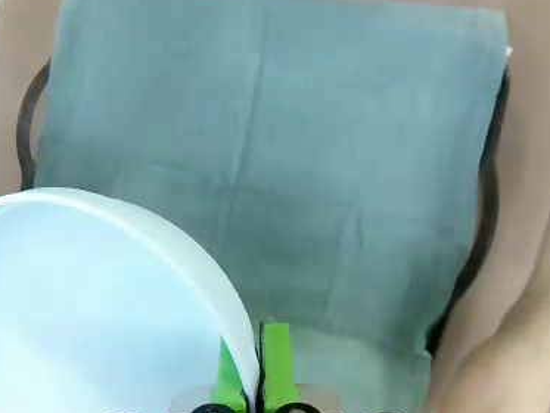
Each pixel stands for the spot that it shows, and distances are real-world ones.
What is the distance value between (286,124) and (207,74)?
0.08 m

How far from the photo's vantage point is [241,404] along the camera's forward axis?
0.11 m

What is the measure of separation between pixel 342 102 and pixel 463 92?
9.8cm

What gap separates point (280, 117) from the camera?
1.421 ft

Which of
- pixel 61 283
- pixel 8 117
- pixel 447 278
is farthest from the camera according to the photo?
pixel 8 117

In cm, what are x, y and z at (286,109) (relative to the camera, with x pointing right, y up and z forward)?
(1.0, 7.9, 43.3)

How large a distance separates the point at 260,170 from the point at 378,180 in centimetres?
9.5

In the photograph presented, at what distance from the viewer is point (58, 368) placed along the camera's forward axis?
0.17 metres

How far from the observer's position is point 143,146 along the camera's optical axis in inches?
18.02

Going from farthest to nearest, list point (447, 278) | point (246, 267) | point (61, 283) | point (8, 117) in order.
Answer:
1. point (8, 117)
2. point (246, 267)
3. point (447, 278)
4. point (61, 283)

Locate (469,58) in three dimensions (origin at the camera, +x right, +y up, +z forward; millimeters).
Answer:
(154, 115, 392)

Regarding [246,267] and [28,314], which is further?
[246,267]

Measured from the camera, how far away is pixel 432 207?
0.41m

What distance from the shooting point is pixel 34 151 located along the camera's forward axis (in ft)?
1.53

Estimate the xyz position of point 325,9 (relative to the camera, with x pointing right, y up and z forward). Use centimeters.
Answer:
(4.2, 15.8, 41.2)

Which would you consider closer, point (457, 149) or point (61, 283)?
point (61, 283)

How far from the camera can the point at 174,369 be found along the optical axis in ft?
0.54

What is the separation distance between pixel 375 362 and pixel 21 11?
485 mm

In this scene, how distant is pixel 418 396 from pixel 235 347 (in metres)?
0.32

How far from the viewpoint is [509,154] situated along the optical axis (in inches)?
15.81

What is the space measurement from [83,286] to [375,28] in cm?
32.9

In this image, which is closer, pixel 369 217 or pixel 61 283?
pixel 61 283

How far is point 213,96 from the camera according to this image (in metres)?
0.45
